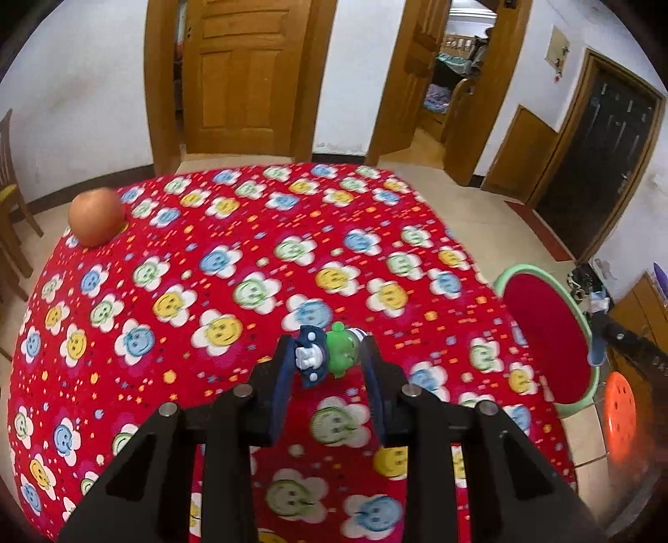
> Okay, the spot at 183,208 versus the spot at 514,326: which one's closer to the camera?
Looking at the spot at 183,208 and the spot at 514,326, what sits nearer the lens is the spot at 514,326.
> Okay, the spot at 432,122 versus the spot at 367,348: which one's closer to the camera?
Looking at the spot at 432,122 and the spot at 367,348, what sits nearer the lens is the spot at 367,348.
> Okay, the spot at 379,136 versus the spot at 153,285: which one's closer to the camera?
Looking at the spot at 379,136 and the spot at 153,285, what sits nearer the lens is the spot at 153,285.
